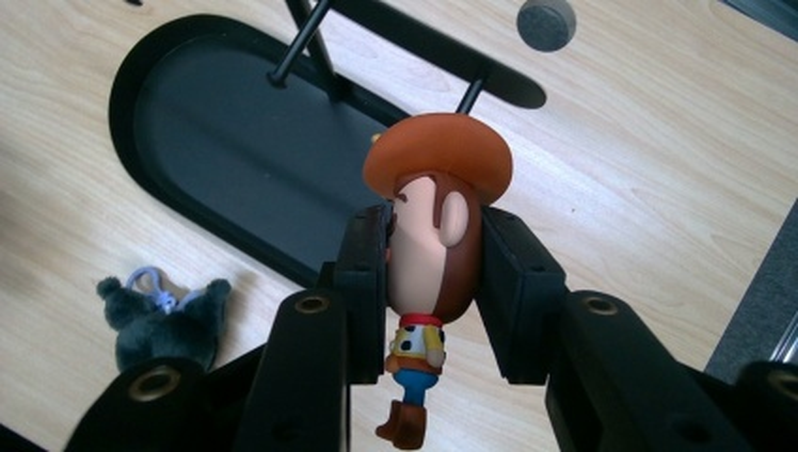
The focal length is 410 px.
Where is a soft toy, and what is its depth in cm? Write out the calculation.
Pixel: (168, 326)
Edge pixels: (107, 321), (222, 316)
Size in the image = sqrt((222 - 107)^2 + (321 - 316)^2) = 115 px
Actual size: about 8.4 cm
Depth = focal length * actual size / size in the image = 410 * 8.4 / 115 = 29.9 cm
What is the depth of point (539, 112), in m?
0.34
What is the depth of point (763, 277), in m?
0.97
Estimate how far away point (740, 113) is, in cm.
33.7
